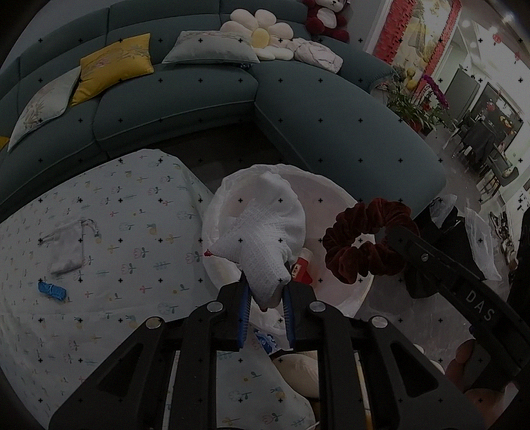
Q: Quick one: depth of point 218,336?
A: about 6.6cm
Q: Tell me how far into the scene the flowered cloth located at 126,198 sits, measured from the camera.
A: about 27.7cm
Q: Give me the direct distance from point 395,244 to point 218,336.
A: about 12.8cm
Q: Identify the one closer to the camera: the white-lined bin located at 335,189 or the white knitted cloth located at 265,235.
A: the white knitted cloth
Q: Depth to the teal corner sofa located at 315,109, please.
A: about 61.3cm
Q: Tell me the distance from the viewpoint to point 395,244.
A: about 12.5cm
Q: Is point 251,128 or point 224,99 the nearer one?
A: point 224,99
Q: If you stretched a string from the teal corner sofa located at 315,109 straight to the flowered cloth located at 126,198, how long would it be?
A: about 61.5cm
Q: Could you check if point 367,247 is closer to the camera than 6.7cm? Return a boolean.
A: false
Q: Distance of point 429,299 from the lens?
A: about 74.8cm
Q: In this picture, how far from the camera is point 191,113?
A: about 68.4cm
